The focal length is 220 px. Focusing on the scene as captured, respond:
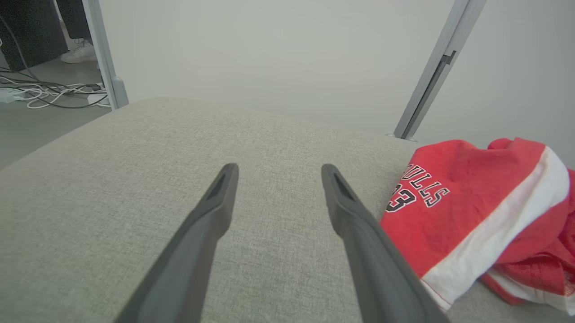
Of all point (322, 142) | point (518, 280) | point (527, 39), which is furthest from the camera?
point (527, 39)

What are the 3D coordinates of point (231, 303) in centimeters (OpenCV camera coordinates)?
(-3.9, 10.2, 15.2)

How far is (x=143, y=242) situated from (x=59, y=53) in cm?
211.1

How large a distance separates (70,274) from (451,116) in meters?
0.827

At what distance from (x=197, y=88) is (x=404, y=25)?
627mm

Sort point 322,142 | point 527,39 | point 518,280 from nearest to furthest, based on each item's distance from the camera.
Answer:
point 518,280
point 322,142
point 527,39

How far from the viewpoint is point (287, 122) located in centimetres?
39.4

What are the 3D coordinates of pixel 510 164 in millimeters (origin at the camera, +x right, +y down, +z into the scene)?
(194, 6, 184)

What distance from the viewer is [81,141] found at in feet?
0.927

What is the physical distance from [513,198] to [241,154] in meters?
0.266

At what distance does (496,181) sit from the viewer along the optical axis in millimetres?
182

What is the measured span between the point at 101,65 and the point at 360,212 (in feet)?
3.403

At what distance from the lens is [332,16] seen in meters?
0.552

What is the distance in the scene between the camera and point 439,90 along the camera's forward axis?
605 mm

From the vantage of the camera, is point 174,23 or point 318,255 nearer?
point 318,255

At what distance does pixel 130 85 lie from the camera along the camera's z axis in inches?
30.53

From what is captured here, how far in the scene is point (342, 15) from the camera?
0.546 meters

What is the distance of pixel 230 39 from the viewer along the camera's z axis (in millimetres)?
627

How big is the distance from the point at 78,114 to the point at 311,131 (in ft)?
4.019

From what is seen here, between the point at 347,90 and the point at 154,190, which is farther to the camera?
the point at 347,90

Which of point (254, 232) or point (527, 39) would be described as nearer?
point (254, 232)

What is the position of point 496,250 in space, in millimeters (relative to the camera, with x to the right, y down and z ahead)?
(147, 66, 148)

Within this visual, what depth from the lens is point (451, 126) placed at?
64.9 cm
